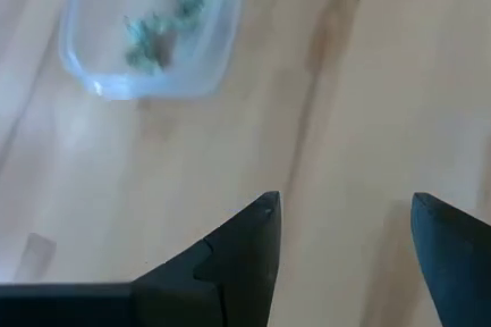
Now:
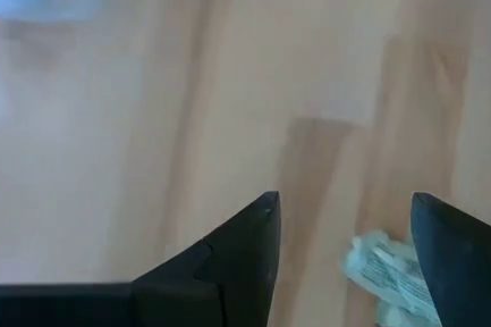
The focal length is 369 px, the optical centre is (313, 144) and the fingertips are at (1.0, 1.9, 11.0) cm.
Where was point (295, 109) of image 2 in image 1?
[394, 193]
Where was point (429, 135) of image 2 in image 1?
out of view
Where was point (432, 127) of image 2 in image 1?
out of view
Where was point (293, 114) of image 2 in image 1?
[391, 199]
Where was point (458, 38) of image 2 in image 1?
out of view
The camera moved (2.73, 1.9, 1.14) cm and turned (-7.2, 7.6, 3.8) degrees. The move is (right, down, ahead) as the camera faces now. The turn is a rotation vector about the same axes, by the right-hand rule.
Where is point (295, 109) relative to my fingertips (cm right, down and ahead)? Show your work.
Same point in image 1: (394, 193)
Lens distortion: small
With the camera's turn undone = (394, 193) rotated by (7.2, -7.6, -3.8) degrees = (345, 142)
Shift in x = 345 - 295 = 50 px
Pixels from centre = 345 - 313 = 32 px
Depth = (focal length · move right - pixels from centre · move ahead) / shift = (369 · 2.73 - 32 · 1.14) / 50 = (1007.37 - 36.48) / 50 = 970.89 / 50 = 19.4 cm
Right of the camera = (x - centre x) · depth / focal length = (295 - 313) · 19.4 / 369 = -0.9 cm
Down from the camera = (y - centre y) · depth / focal length = (109 - 144) · 19.4 / 369 = -1.8 cm
From the fingertips = (right, down, depth) - fingertips = (-0.9, -1.8, 19.4) - (1.0, 1.9, 11.0) = (-1.9, -3.7, 8.4) cm
Between the fingers? no
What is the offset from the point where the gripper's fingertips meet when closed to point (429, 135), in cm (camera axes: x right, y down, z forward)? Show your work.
Same point in image 1: out of view, so can't triangulate
Depth by eye ≈ 18.6 cm
Right of the camera = (x - centre x) · depth / focal length = (429 - 313) · 18.6 / 369 = 5.8 cm
Down from the camera = (y - centre y) · depth / focal length = (135 - 144) · 18.6 / 369 = -0.5 cm
From the fingertips = (right, down, depth) - fingertips = (5.8, -0.5, 18.6) - (1.0, 1.9, 11.0) = (4.8, -2.4, 7.6) cm
Between the fingers? no
